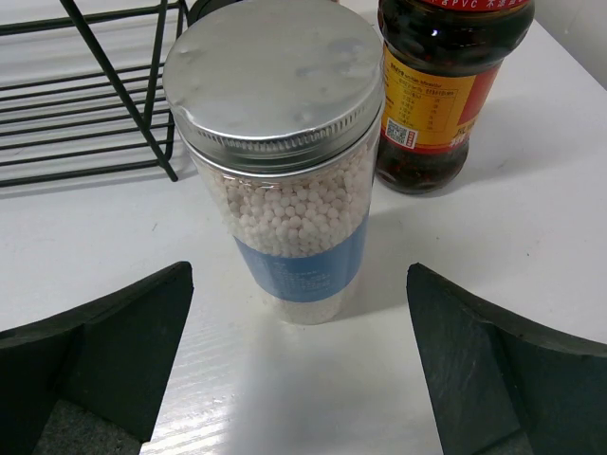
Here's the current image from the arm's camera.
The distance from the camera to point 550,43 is 0.317 m.
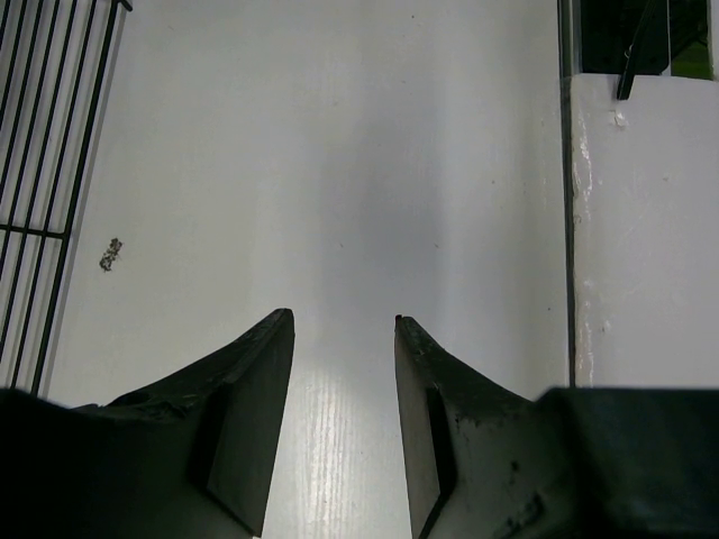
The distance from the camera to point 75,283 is 0.368 m.
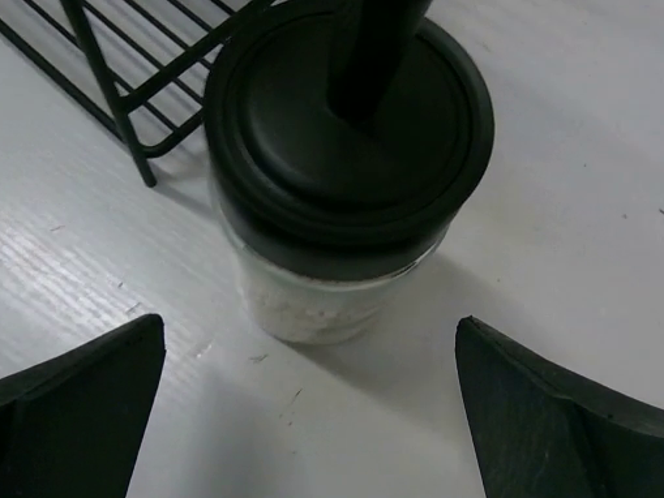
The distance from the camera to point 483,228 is 0.221 m.
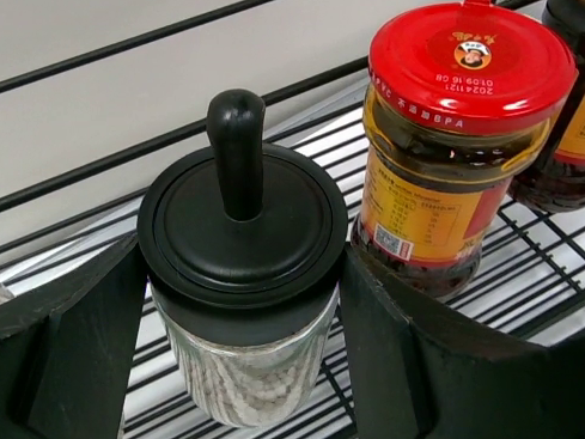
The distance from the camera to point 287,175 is 0.144 m.
